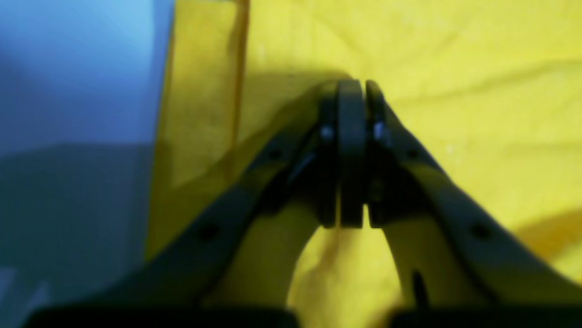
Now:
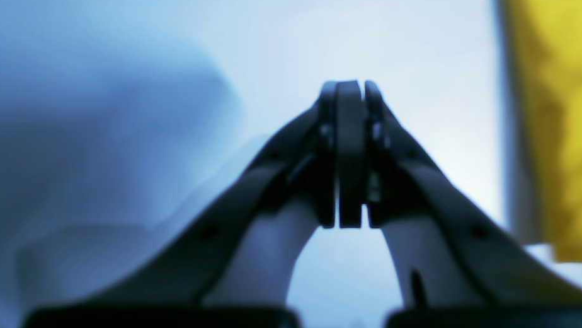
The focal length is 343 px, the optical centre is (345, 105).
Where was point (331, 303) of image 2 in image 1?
out of view
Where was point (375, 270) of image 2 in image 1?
out of view
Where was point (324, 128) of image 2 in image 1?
on the gripper
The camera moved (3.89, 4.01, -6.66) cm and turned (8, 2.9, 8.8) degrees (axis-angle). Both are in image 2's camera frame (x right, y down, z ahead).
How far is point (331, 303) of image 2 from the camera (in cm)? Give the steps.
In image 1: out of view, so can't triangulate
Estimated depth ≈ 16.4 cm
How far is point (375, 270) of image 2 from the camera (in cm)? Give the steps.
In image 1: out of view, so can't triangulate
Estimated depth ≈ 17.0 cm
